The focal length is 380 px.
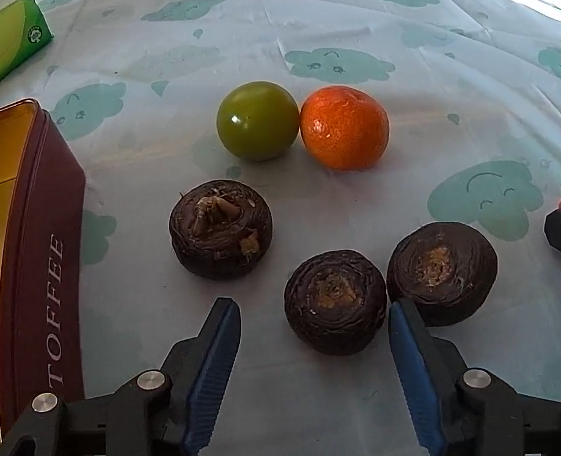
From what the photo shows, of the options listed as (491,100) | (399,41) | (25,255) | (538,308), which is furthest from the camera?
(399,41)

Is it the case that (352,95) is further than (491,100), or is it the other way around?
(491,100)

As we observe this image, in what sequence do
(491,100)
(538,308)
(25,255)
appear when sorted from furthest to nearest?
(491,100) > (538,308) > (25,255)

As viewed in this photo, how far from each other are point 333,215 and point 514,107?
0.469 feet

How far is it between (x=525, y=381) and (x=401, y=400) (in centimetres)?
5.3

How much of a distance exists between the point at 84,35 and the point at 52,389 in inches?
10.97

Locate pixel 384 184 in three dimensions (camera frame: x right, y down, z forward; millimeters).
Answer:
(47, -20, 167)

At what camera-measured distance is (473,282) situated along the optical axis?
0.110 metres

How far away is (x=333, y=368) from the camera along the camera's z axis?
0.127 m

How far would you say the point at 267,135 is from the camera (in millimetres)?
157

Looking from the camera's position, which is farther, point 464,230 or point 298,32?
point 298,32

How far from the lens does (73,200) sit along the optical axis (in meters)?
0.157

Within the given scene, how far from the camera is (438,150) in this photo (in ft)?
0.578

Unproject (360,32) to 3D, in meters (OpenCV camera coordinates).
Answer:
(0.054, -0.136, 0.232)

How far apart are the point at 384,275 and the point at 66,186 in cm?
14.4

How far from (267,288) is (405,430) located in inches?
2.93

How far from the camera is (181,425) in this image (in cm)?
6.9

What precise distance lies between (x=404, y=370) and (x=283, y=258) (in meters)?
0.070

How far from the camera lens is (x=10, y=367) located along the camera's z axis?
0.274 ft

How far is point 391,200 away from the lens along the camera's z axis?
0.162 meters

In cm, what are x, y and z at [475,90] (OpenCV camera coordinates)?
(11.9, -8.5, 20.0)

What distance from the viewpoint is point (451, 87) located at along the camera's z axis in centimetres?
20.1
